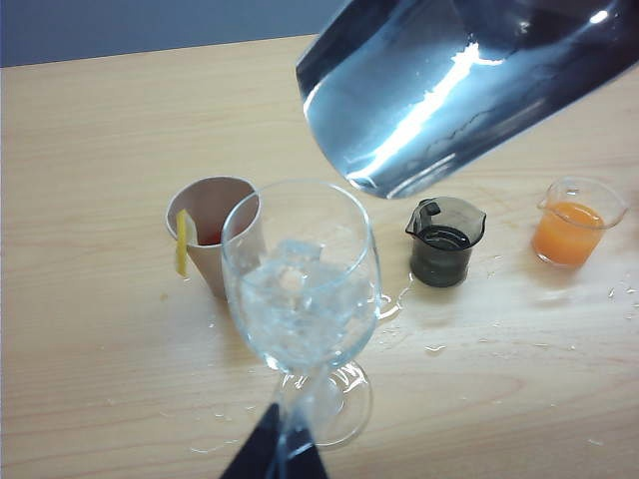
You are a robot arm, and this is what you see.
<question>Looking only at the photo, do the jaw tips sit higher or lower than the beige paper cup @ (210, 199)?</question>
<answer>lower</answer>
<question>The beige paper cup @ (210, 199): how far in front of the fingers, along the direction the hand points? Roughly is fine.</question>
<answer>29 cm</answer>
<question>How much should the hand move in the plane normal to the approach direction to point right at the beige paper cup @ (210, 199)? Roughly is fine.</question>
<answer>9 cm left; 8 cm down</answer>
